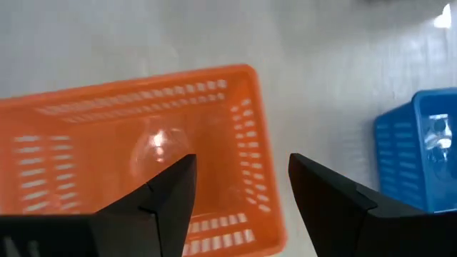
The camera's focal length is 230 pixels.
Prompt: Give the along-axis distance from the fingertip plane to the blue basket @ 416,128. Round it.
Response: 0.04 m

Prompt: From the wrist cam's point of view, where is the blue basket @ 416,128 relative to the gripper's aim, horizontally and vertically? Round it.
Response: 0.11 m right and 0.00 m up

